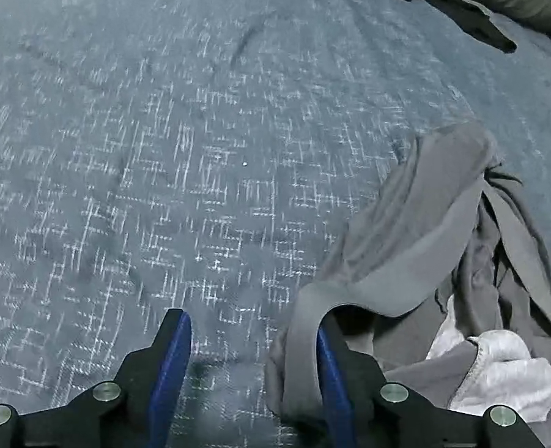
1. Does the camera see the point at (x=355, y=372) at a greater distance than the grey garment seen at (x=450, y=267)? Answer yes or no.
no
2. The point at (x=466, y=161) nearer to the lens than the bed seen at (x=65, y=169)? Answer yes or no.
no
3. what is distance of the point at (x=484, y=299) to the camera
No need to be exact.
0.20 m
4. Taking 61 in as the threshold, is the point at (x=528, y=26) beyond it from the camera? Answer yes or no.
no
